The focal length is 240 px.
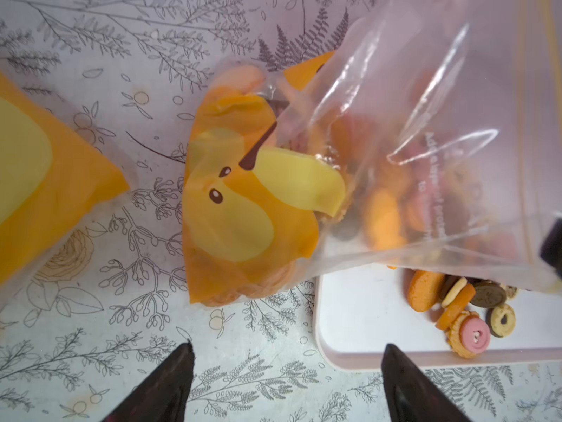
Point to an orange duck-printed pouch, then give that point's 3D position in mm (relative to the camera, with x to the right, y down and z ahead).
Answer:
[246,205], at (-16, -2, 111)

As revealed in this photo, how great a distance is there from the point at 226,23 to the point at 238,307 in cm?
19.5

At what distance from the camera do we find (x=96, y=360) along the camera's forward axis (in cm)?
14.8

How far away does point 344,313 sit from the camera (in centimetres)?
18.4

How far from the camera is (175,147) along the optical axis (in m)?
0.166

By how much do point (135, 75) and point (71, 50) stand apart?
36mm

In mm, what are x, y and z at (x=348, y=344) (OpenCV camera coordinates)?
(55, 101, 184)

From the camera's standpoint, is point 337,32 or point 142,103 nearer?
point 142,103

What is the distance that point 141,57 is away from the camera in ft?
0.538

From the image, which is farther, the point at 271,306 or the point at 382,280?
the point at 382,280

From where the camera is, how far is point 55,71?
15.2 cm

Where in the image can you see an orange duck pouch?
[4, 175]

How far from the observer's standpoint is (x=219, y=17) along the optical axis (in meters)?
0.178

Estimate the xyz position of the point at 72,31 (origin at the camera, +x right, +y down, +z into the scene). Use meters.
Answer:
(-0.129, -0.105, 0.155)

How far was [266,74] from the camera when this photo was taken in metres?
0.184

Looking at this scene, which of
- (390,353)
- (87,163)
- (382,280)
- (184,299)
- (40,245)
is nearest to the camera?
(390,353)

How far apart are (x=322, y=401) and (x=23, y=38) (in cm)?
30.0

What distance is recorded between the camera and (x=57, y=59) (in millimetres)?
152

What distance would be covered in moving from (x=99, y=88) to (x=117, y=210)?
0.073m
